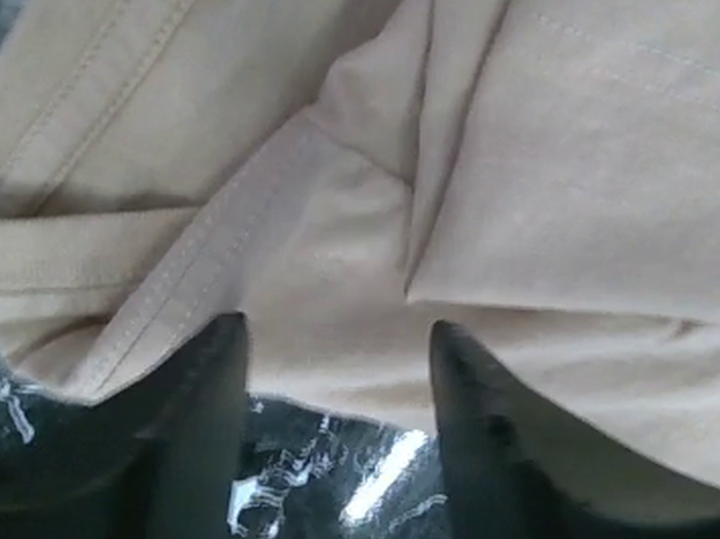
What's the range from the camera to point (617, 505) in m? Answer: about 0.065m
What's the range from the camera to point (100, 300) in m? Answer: about 0.169m
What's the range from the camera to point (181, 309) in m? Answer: about 0.154m
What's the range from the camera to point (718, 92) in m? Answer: about 0.149m
